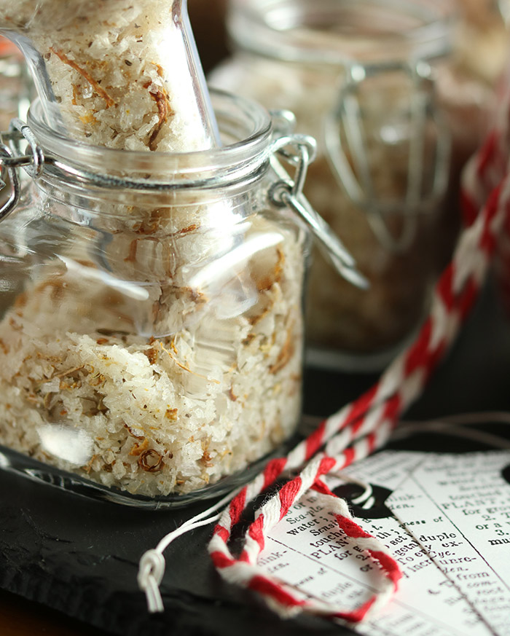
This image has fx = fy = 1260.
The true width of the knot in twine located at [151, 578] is 0.2 in.
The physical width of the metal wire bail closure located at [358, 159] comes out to 1.3 in.
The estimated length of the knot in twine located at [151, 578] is 0.5 in.
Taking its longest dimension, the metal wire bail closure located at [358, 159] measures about 1.9 in.
